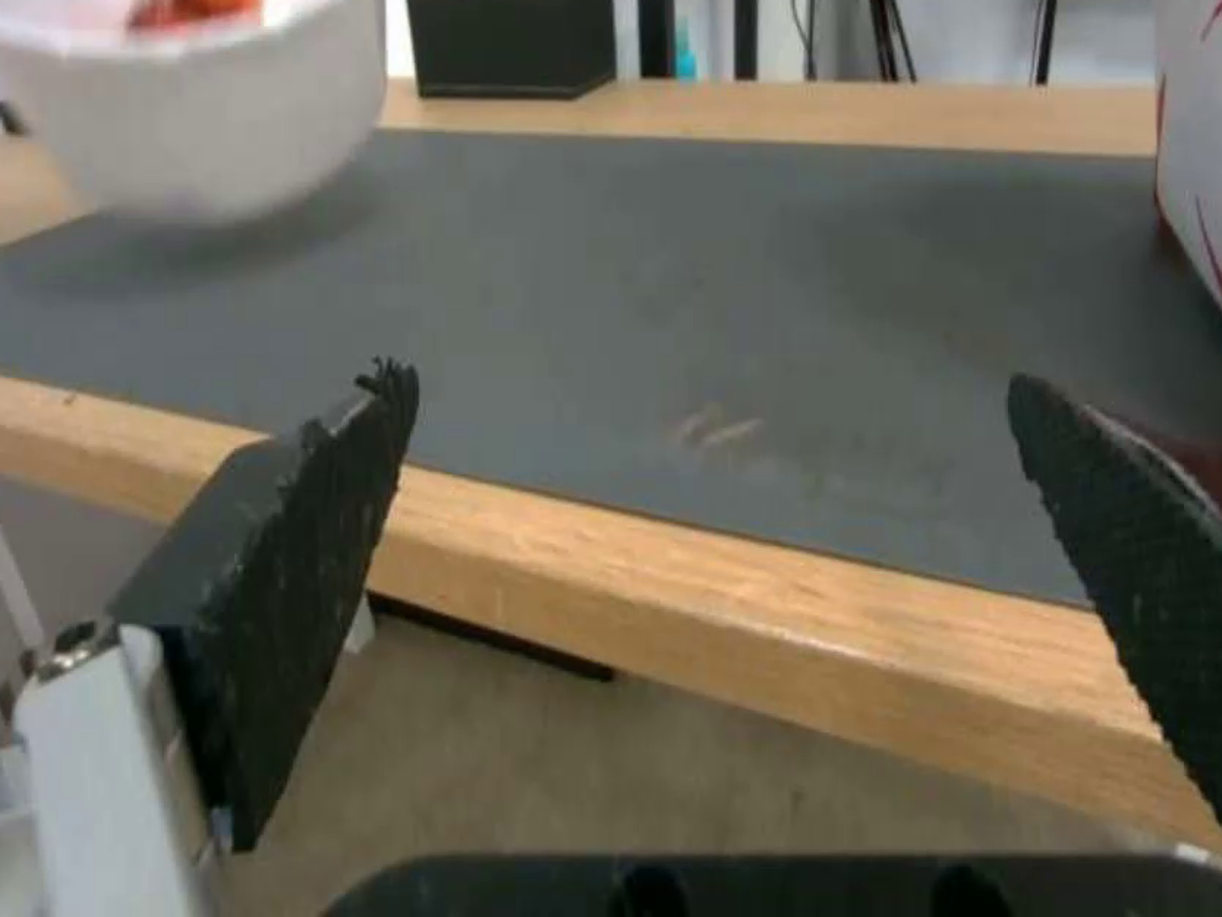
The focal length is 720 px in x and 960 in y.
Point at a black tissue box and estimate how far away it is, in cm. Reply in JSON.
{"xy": [517, 32], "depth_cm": 75.8}
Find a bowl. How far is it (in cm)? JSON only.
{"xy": [219, 120], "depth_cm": 36.5}
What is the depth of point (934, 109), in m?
0.637
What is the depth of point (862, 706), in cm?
20.0
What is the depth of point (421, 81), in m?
0.816
